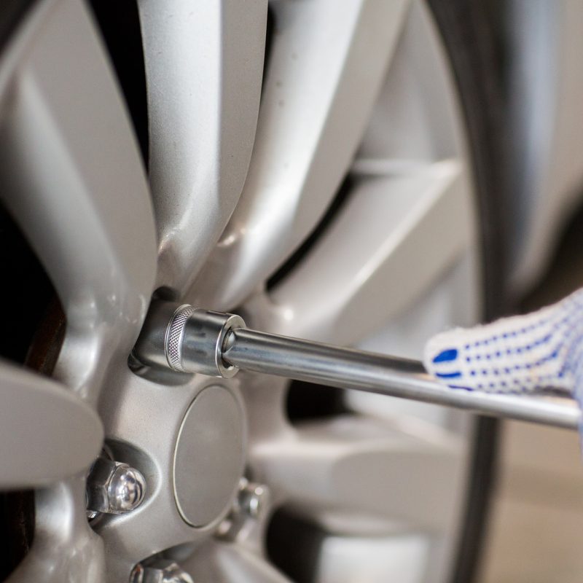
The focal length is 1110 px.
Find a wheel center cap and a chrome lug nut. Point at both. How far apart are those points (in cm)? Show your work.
Wheel center cap: at (208, 455), depth ≈ 44.5 cm
Chrome lug nut: at (244, 509), depth ≈ 50.4 cm
Gap across the image ≈ 3.5 cm
Depth gap = 50.4 - 44.5 = 5.9 cm
Distance = sqrt(gap across the image^2 + depth gap^2) = sqrt(3.5^2 + 5.9^2) = 6.9 cm
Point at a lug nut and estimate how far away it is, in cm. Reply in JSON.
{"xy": [114, 487], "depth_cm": 40.8}
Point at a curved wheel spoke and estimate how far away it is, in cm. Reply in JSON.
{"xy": [366, 470], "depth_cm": 57.1}
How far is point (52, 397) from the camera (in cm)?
36.8
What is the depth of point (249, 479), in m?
0.53
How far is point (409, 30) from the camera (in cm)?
53.8
